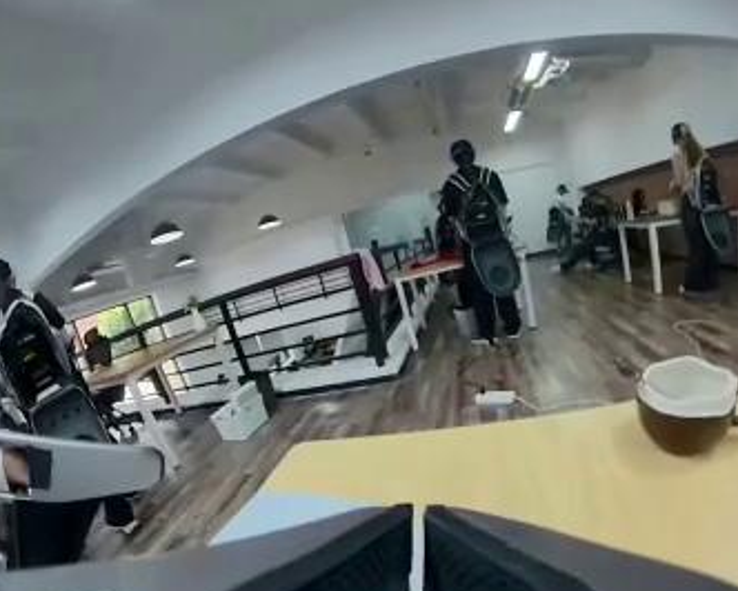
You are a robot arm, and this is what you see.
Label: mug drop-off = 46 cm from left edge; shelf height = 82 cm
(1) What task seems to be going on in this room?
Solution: Several people wearing backpack-like gear seem to be working at separate tables.
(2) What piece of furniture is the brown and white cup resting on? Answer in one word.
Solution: Table
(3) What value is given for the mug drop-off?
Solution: The mug drop-off is given as 46 cm from the left edge.
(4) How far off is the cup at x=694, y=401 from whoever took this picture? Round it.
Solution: Roughly 0.2 m
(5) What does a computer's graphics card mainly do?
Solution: A graphics card mainly processes and produces the images shown on a screen.
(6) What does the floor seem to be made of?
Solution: The floor seems to be made of wood or wood-look planks.
